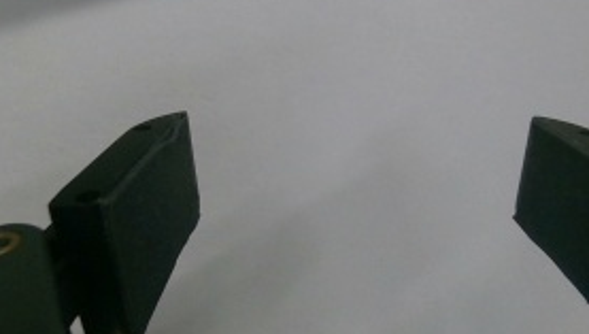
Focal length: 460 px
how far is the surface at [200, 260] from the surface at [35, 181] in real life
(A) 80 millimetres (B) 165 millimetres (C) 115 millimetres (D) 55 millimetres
D
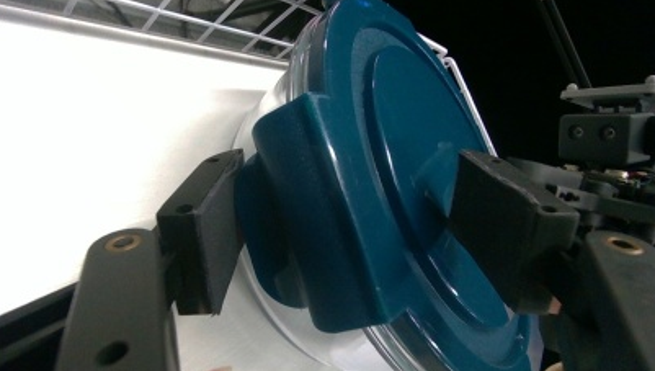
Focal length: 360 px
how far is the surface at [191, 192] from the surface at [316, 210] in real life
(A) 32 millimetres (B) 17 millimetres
A
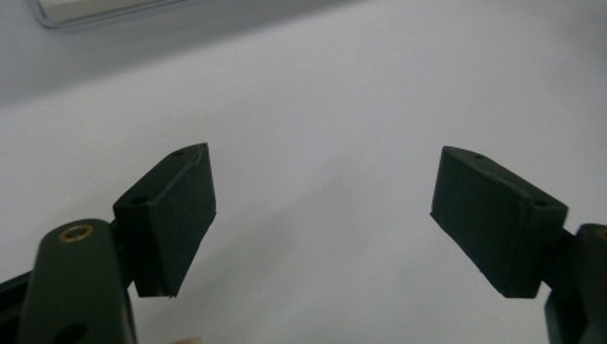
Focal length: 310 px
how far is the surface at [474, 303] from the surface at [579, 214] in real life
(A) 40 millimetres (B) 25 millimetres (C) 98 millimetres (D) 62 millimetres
C
